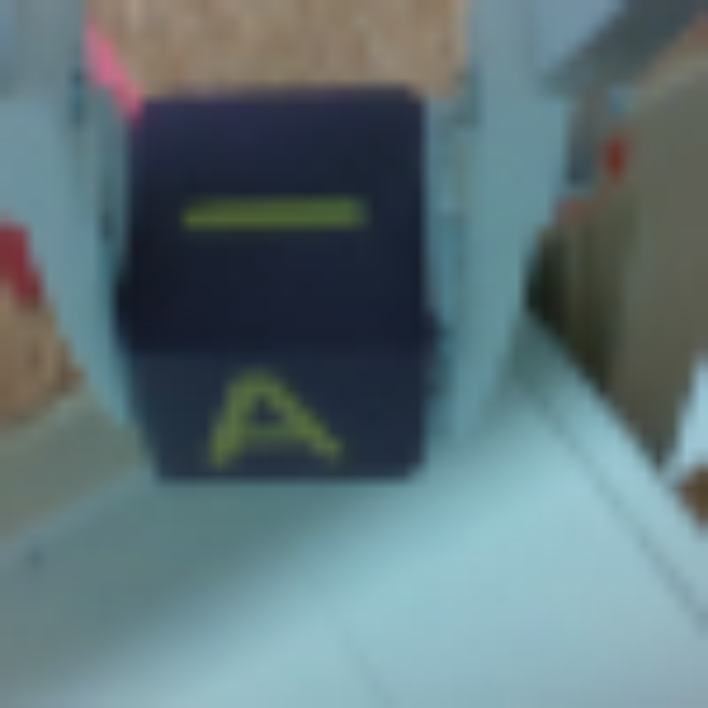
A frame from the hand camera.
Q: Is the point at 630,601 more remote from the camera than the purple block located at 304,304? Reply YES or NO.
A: YES
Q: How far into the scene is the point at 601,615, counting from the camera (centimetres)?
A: 35 cm
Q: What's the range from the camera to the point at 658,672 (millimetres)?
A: 341 mm
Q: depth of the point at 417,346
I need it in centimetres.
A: 17 cm
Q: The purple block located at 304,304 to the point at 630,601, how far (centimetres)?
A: 20 cm
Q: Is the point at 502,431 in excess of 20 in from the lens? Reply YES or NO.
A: NO
